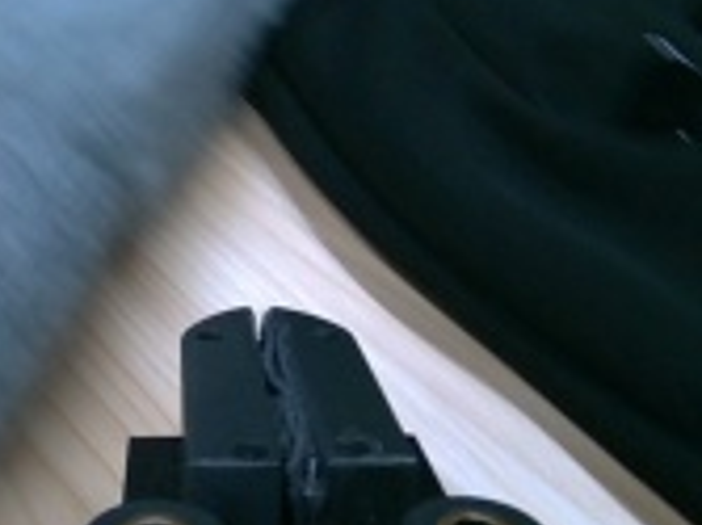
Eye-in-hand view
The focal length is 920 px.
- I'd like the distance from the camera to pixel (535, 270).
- 0.147 meters
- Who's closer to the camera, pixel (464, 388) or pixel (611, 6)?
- pixel (464, 388)
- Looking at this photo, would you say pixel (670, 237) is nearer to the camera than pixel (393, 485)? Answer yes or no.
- no
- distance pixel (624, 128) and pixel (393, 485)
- 0.104 meters
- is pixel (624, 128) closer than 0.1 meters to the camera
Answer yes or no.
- no
